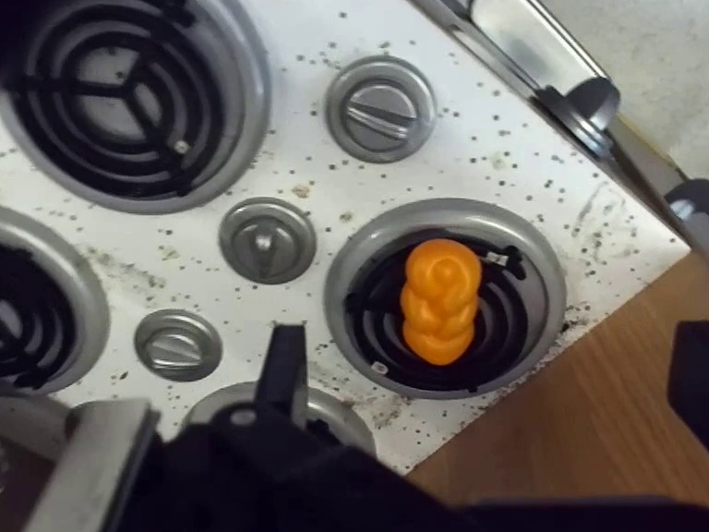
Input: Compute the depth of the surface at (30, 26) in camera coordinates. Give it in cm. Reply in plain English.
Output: Measured from the camera, the surface at (30, 26) is 31.8cm away.
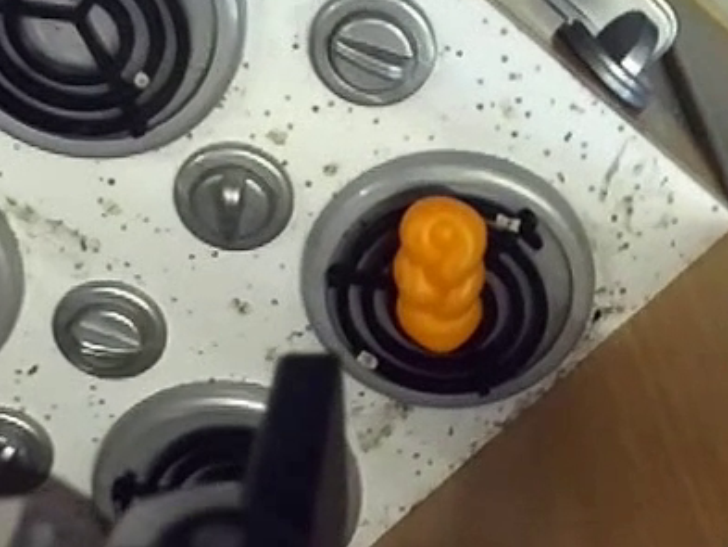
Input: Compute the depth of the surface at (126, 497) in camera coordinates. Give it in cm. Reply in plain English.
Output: Measured from the camera, the surface at (126, 497) is 70.2cm away.
